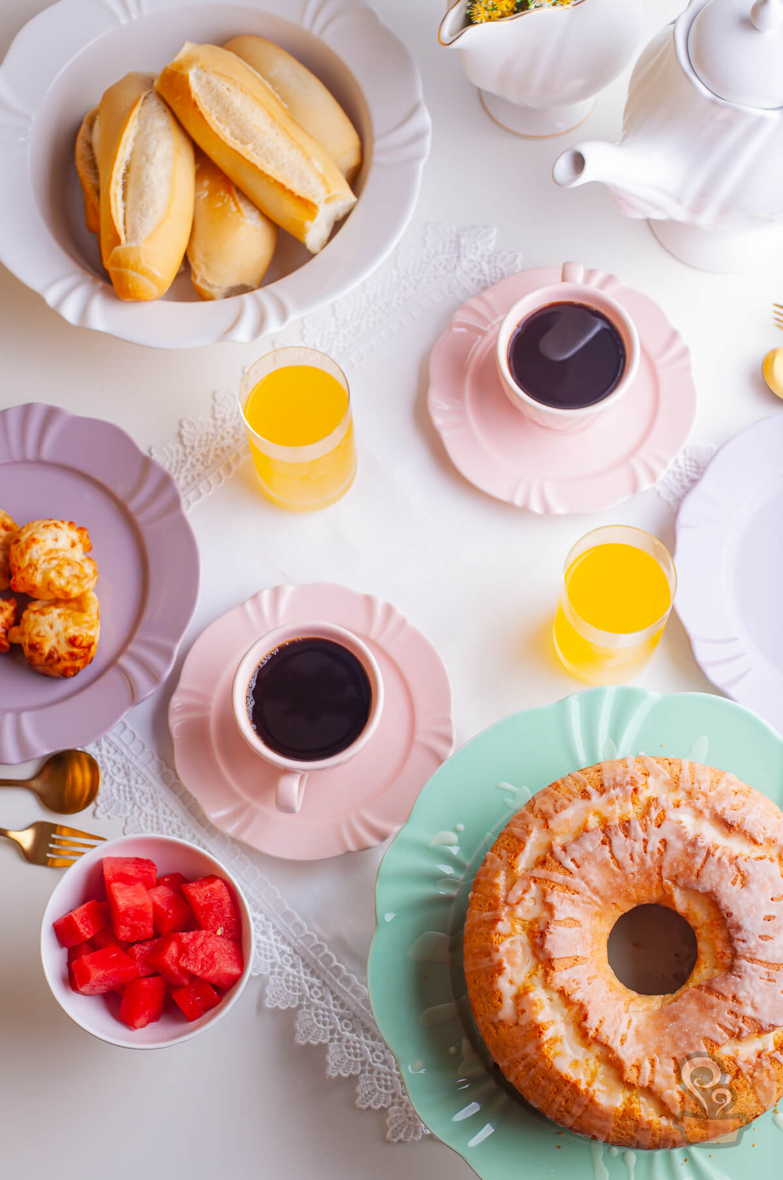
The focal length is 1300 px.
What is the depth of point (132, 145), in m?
0.747
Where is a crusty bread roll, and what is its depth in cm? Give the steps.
Position in the image: (143, 189)
Endpoints: (138, 74), (148, 297)
Span in the image = √((148 − 138)² + (297 − 74)²) = 223 px
Physical span ≈ 12.8 cm
Distance = focal length × physical span ÷ span in the image = 1300 × 12.8 ÷ 223 = 74.6 cm
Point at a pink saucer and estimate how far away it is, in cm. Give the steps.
Position in the image: (335, 790)
Endpoints: (176, 760), (450, 698)
Span in the image = √((450 − 176)² + (760 − 698)²) = 281 px
Physical span ≈ 15.7 cm
Distance = focal length × physical span ÷ span in the image = 1300 × 15.7 ÷ 281 = 72.6 cm
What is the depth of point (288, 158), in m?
0.743
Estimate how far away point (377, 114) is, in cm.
76.5
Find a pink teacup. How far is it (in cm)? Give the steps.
Position in the image: (260, 747)
Endpoints: (281, 811), (316, 622)
Span in the image = √((316 − 281)² + (811 − 622)²) = 192 px
Physical span ≈ 10.2 cm
Distance = focal length × physical span ÷ span in the image = 1300 × 10.2 ÷ 192 = 69.1 cm
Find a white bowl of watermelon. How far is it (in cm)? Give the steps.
Position in the image: (145, 942)
Endpoints: (81, 1027), (209, 857)
Span in the image = √((209 − 81)² + (1027 − 857)²) = 213 px
Physical span ≈ 10.9 cm
Distance = focal length × physical span ÷ span in the image = 1300 × 10.9 ÷ 213 = 66.5 cm
